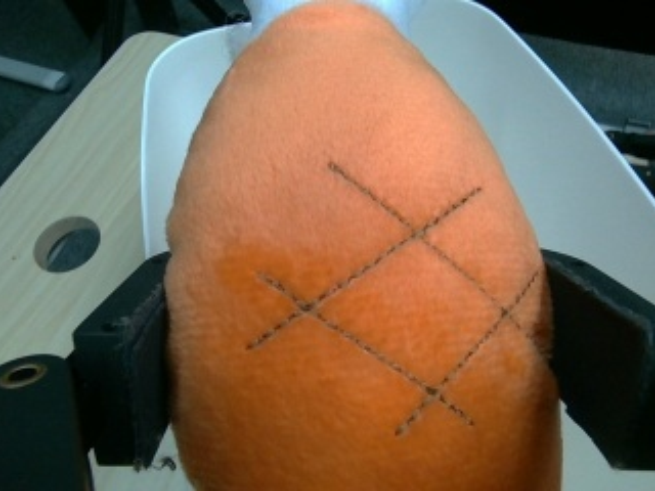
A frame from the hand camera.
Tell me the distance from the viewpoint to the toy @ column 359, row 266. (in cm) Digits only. 6.7
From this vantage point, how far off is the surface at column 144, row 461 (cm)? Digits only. 6.8
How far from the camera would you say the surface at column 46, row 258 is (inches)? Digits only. 13.1
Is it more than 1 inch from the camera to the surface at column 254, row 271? Yep
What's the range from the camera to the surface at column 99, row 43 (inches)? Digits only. 53.4
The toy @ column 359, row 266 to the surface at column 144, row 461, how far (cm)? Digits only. 4.5
